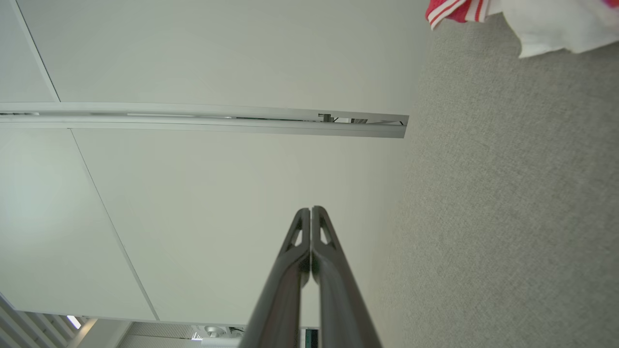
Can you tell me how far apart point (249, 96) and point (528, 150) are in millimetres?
630

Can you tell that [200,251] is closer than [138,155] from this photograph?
No

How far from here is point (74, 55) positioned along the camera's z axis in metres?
0.60

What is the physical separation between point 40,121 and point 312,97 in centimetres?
75.9

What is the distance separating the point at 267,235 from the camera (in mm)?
852

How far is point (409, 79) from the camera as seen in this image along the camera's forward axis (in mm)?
618

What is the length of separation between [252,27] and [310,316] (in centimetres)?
106.2

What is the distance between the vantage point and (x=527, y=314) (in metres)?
0.14

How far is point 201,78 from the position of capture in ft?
2.07

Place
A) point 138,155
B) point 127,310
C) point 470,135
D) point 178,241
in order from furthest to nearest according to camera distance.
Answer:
point 127,310 → point 178,241 → point 138,155 → point 470,135

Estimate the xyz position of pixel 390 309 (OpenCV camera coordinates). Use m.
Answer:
(0.128, 0.180, 0.365)

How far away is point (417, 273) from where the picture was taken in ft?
0.94

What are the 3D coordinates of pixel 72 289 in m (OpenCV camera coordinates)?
(-0.968, 0.401, 0.945)

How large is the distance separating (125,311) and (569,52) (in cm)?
143.5

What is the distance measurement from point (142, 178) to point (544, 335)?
0.91m

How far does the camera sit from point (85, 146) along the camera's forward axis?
27.23 inches

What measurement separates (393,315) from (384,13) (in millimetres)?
640

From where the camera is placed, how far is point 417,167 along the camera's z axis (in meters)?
0.30

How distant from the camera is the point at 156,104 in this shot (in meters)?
0.66

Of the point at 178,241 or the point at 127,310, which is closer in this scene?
the point at 178,241

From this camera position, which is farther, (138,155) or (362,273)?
(362,273)

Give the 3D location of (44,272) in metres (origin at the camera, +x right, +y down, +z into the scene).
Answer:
(-1.034, 0.317, 0.893)

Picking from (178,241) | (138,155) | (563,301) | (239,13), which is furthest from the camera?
(178,241)
